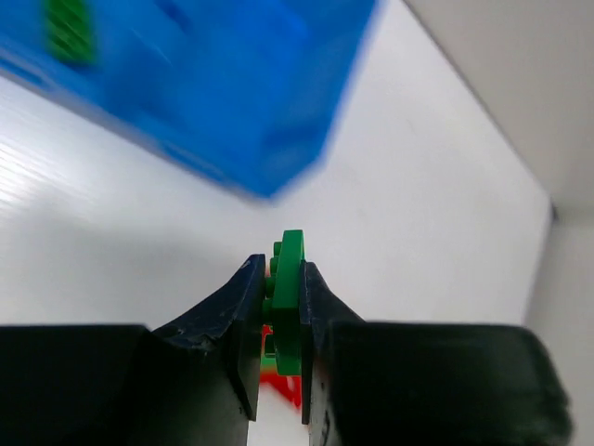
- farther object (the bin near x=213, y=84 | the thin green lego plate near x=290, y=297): The bin
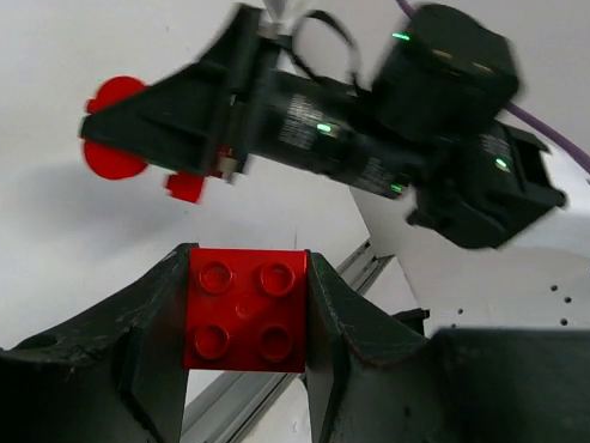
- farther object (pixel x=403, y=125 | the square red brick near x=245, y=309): Pixel x=403, y=125
